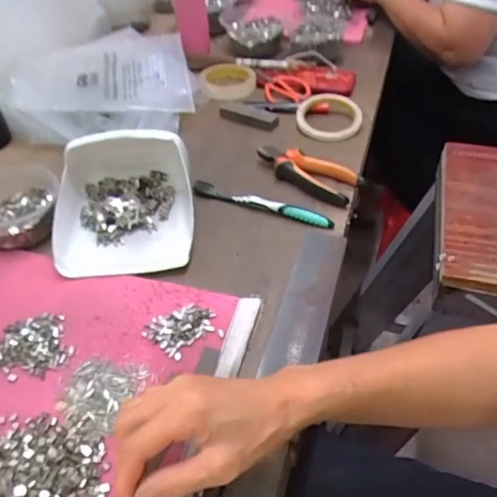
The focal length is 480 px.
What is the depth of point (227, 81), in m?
0.846
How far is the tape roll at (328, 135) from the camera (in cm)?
75.5
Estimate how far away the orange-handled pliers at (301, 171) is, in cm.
63.6
